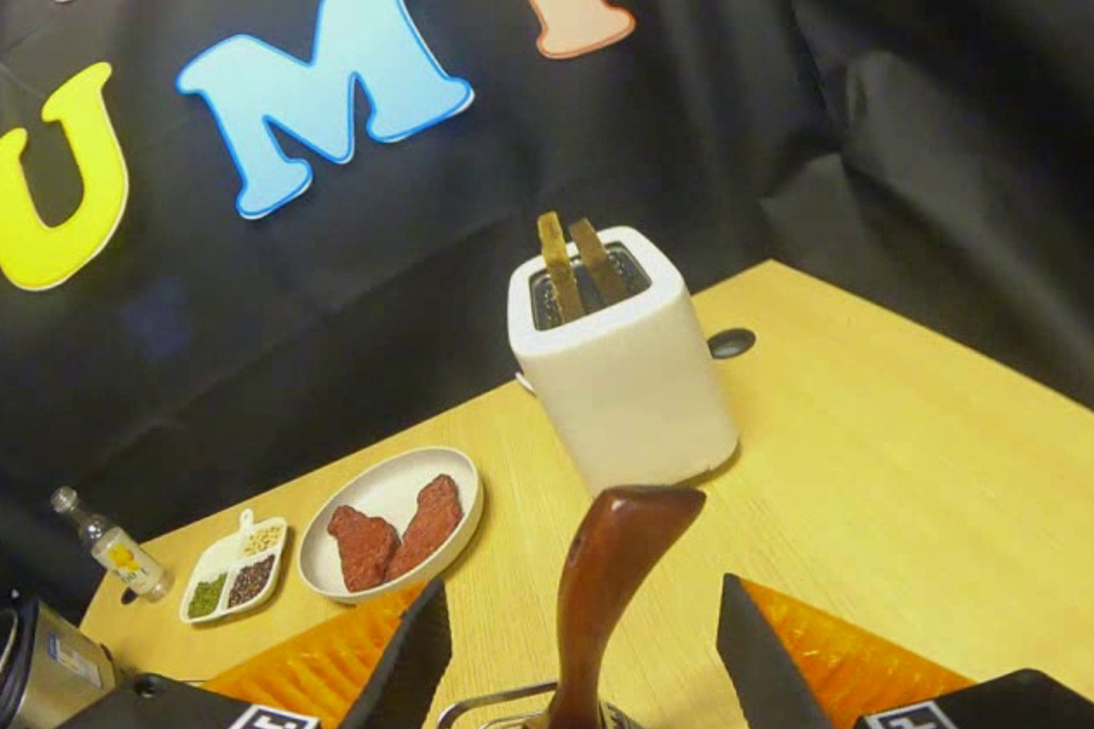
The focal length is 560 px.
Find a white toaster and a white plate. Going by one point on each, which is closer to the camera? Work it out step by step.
White toaster: at (620, 368), depth ≈ 34.8 cm
White plate: at (381, 490), depth ≈ 53.9 cm
Compare the depths: 34.8 < 53.9
Closer: white toaster
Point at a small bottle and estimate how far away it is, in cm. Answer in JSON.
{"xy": [150, 582], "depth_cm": 48.3}
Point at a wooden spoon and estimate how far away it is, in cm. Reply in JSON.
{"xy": [636, 521], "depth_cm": 13.3}
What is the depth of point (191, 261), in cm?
63.1
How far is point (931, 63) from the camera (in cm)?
53.6
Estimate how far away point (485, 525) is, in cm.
45.2
